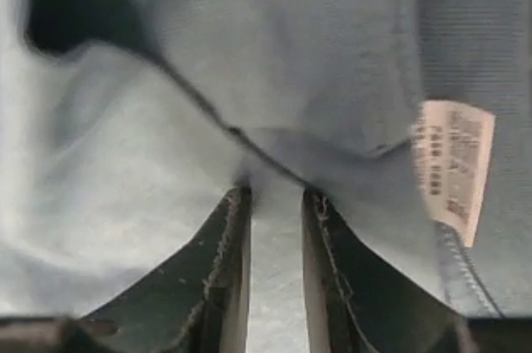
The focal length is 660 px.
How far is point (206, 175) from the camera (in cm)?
15.7
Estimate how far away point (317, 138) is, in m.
0.144
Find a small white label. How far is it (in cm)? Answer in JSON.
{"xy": [453, 131], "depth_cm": 13.8}
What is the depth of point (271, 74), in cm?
13.6
